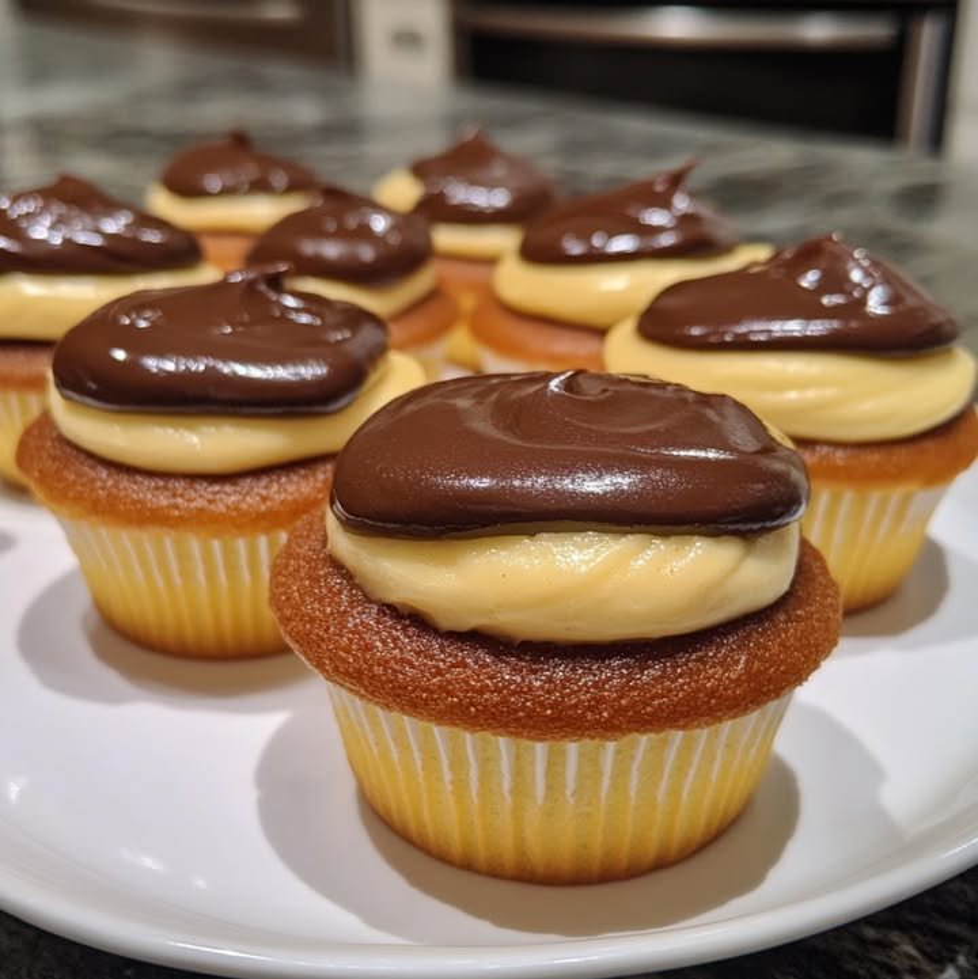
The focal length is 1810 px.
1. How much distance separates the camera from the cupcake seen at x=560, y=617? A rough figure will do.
22 cm
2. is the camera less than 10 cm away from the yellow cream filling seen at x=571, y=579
no
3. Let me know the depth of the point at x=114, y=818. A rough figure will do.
25 cm
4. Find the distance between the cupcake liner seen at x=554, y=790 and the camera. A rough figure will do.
24 cm
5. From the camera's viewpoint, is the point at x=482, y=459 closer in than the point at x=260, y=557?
yes
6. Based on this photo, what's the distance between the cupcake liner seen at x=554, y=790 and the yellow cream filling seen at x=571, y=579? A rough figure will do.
3 cm
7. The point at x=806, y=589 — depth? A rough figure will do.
25 cm
